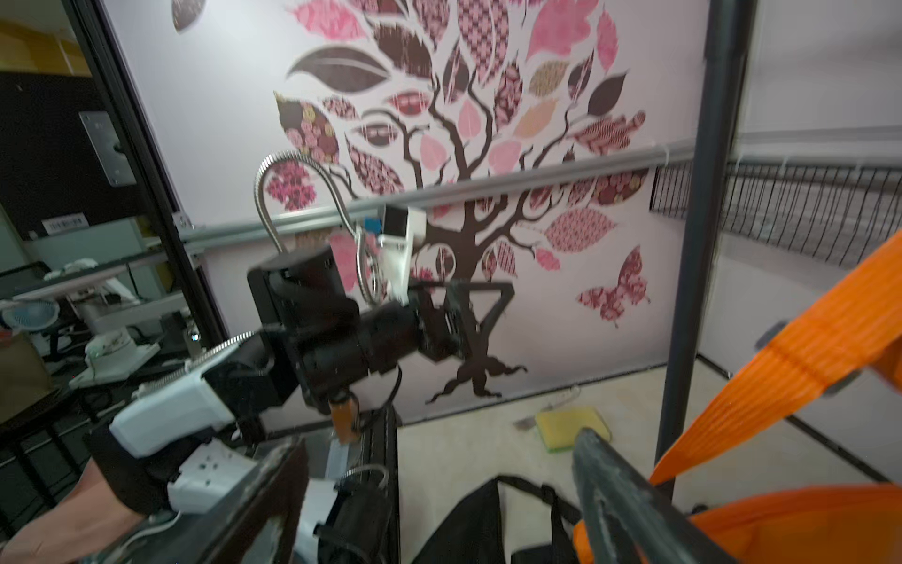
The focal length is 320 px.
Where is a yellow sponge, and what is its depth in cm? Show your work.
Location: (559, 426)
Edge pixels: (540, 433), (603, 421)
Apparent size = √((603 - 540)² + (433 - 421)²) = 64 px
True size ≈ 12.2 cm
Depth = focal length · true size / apparent size = 320 · 12.2 / 64 = 61.0 cm
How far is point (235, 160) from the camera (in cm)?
53.0
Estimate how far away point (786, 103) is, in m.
0.534
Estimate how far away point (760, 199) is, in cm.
59.0
